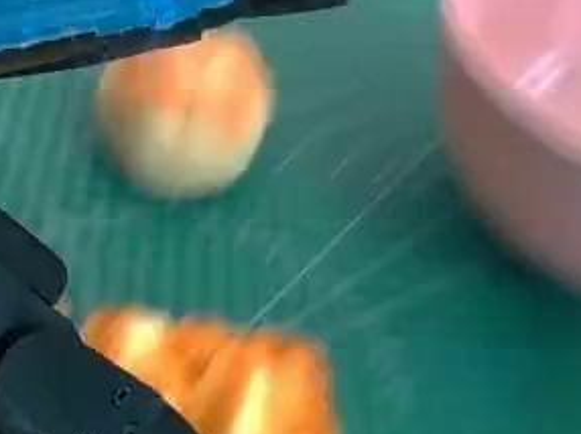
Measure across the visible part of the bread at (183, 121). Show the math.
Actual size ≈ 7.2 cm
Edge pixels: (106, 144), (273, 95)
Apparent size = √((273 − 106)² + (144 − 95)²) = 174 px
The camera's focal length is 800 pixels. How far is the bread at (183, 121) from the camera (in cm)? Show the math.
Distance from the camera = focal length × actual size / apparent size = 800 × 7.2 / 174 = 33.1 cm
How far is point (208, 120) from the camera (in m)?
0.31
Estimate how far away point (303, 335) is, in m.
0.29
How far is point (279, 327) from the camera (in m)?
0.29
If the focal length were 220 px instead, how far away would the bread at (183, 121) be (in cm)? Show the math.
Distance from the camera = focal length × actual size / apparent size = 220 × 7.2 / 174 = 9.1 cm
